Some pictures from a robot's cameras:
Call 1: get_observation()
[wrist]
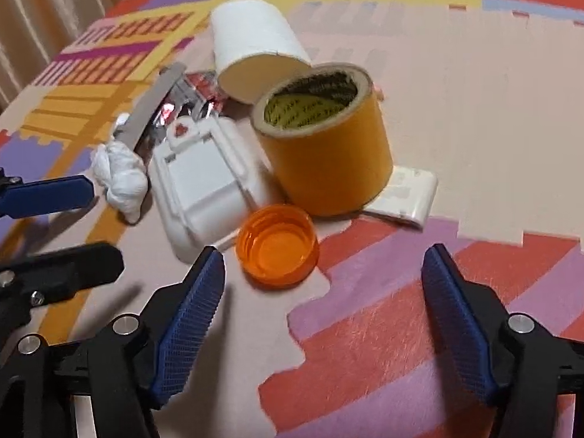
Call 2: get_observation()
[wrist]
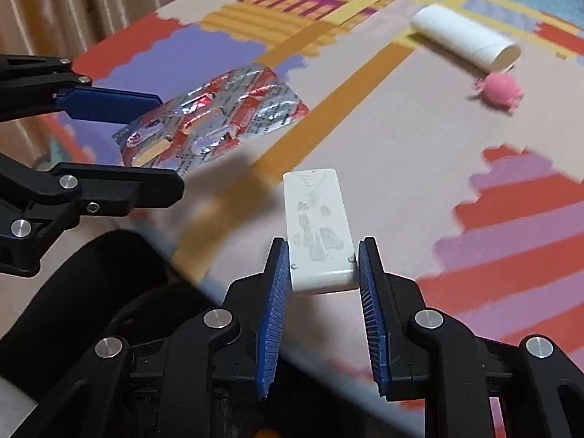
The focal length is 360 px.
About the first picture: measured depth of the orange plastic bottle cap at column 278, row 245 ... 5.4 inches
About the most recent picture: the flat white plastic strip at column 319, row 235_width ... 0.9 inches
